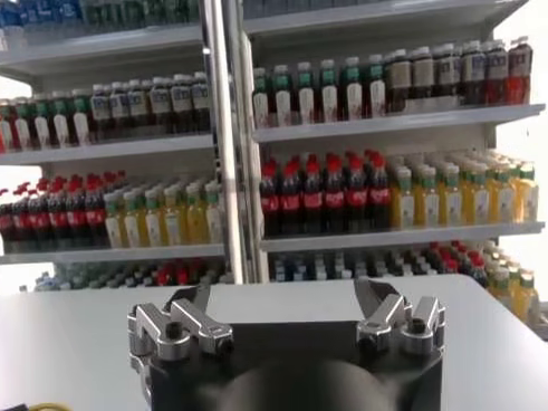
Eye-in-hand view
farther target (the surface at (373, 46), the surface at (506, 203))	surface at (373, 46)
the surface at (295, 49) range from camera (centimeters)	139.3
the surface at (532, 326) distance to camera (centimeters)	115.1
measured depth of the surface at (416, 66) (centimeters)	111.7
